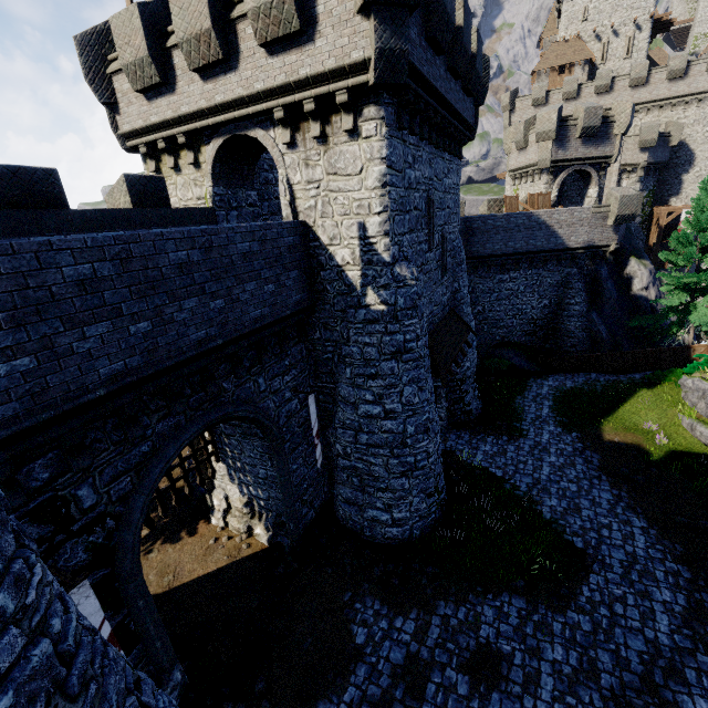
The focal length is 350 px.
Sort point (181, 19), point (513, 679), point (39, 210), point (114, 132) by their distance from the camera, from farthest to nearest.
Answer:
point (114, 132) > point (181, 19) > point (513, 679) > point (39, 210)

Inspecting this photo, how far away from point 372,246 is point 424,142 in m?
4.50

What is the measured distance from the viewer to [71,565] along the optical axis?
641 centimetres

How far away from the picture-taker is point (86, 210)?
348 inches

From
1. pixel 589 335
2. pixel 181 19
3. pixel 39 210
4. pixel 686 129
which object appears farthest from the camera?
pixel 686 129

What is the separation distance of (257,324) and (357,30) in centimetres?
729

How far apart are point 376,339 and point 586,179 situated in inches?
1080

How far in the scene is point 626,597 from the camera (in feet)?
33.5

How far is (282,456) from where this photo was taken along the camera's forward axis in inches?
451

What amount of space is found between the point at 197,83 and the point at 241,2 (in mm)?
2419

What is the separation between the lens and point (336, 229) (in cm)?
1064

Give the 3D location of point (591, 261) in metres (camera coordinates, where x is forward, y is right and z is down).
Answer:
(25.00, 16.76, -6.52)

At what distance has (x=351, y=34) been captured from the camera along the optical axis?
8.25 m

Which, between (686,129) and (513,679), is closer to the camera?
(513,679)

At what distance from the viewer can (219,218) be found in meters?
12.4

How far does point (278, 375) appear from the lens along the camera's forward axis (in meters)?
11.2

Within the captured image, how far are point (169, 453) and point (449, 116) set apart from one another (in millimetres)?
13970

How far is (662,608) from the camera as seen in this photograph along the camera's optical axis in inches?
388

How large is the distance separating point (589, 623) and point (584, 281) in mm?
22339

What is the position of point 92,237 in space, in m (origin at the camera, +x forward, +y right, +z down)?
(5.79, -4.28, -1.91)

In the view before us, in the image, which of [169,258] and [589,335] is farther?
[589,335]

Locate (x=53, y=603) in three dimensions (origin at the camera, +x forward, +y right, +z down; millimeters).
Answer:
(3668, -3112, 2585)

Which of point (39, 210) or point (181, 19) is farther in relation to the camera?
point (181, 19)
